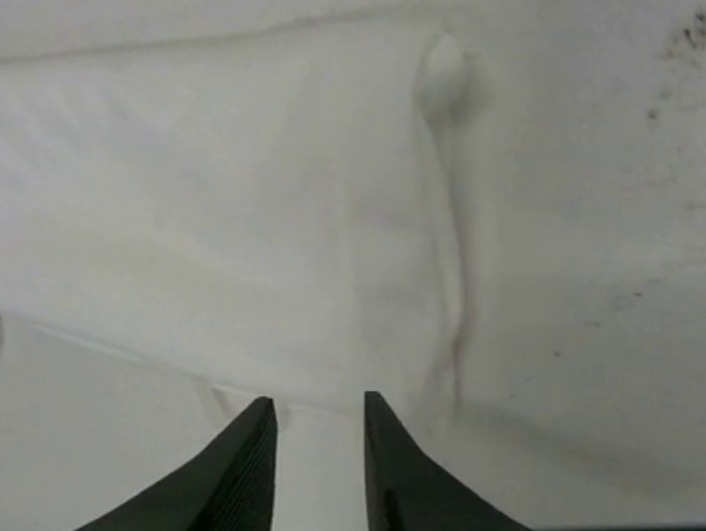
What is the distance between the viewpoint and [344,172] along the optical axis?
206 mm

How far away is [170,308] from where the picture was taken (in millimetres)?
255

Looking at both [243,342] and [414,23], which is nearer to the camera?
[414,23]

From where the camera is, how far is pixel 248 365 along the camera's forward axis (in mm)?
234

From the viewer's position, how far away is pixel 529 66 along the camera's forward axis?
0.173m

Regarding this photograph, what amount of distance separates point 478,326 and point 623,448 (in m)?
0.047

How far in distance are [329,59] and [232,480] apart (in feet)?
0.449

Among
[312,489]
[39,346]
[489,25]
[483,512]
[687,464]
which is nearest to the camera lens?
[483,512]

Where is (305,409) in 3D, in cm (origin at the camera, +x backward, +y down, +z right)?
(-22.1, 4.6, -1.5)

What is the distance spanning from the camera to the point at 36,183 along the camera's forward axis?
30.1 cm

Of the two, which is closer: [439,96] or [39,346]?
[439,96]

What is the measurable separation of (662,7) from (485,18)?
42mm

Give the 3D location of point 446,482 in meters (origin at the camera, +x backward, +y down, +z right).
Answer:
(-0.094, 0.030, 0.013)

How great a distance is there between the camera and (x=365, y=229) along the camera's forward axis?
0.203 meters

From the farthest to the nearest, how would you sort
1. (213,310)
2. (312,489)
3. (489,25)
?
1. (213,310)
2. (312,489)
3. (489,25)

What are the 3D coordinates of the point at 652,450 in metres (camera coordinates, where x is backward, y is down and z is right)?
(-0.160, 0.043, 0.070)

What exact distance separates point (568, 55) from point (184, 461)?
0.415 ft

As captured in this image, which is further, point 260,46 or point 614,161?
point 260,46

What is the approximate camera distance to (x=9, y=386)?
32.9 cm

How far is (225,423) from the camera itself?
0.413 ft

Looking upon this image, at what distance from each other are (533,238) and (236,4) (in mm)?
123

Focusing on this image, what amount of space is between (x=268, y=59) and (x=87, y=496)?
0.668 ft

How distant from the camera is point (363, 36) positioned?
7.84 inches
